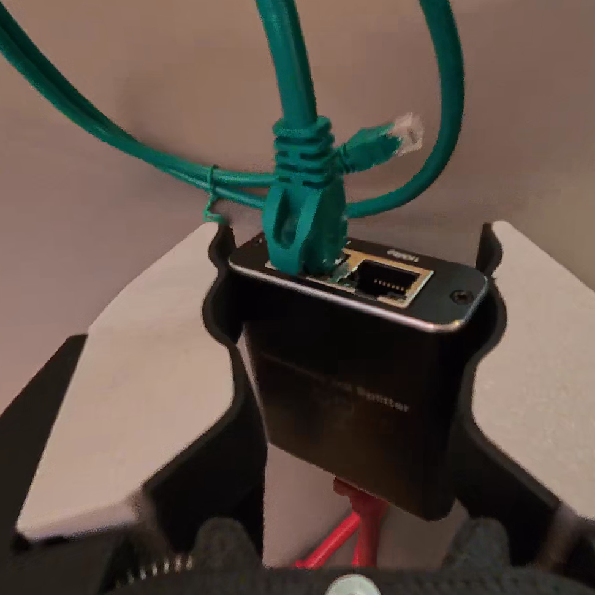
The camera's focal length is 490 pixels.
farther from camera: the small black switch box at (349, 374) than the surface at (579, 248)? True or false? false
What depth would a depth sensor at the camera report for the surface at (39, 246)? 0.224 meters
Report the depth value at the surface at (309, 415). 0.115 meters
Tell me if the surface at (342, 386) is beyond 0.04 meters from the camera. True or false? true
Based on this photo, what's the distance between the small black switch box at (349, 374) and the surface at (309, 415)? 0.020 meters
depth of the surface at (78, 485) 0.070 meters
